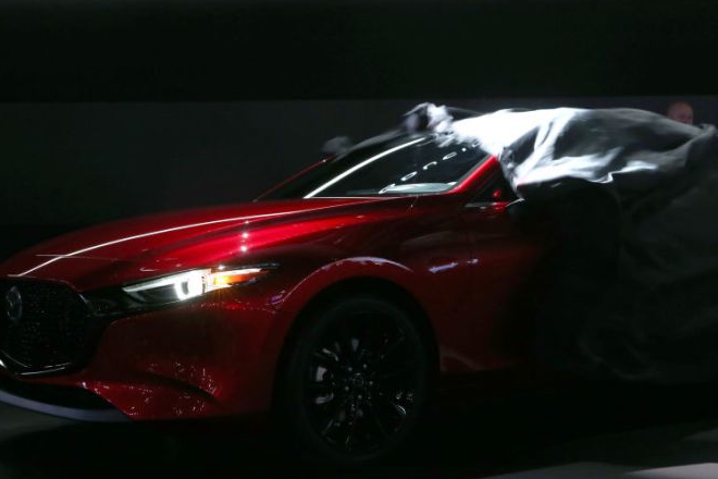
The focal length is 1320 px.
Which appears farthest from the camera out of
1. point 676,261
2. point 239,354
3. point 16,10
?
point 16,10

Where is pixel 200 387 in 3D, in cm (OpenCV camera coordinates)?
(-60, 56, 497)

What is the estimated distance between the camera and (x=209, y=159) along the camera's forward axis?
35.9ft

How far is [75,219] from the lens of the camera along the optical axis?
10938mm

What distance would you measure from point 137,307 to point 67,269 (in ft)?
1.43

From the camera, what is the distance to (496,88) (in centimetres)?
1085

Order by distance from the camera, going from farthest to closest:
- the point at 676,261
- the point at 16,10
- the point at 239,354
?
the point at 16,10 → the point at 676,261 → the point at 239,354

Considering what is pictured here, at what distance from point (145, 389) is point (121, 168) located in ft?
20.4

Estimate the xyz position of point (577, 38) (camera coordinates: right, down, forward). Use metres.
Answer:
(1.76, -1.62, 10.75)

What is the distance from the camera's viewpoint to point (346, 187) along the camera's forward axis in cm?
644

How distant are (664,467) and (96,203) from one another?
255 inches

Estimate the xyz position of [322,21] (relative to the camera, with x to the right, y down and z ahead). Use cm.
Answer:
(-29, -176, 1071)

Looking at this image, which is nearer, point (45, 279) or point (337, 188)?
point (45, 279)

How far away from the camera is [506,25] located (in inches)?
422

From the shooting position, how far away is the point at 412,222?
5607 millimetres

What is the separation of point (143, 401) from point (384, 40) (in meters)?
6.34

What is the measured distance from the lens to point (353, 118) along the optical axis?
1086 cm

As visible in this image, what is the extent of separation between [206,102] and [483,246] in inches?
220

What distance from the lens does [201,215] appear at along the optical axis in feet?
18.8

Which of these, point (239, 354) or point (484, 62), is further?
point (484, 62)

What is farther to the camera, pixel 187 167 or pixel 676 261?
pixel 187 167

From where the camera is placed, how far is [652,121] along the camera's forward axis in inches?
253

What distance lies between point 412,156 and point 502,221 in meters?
0.78
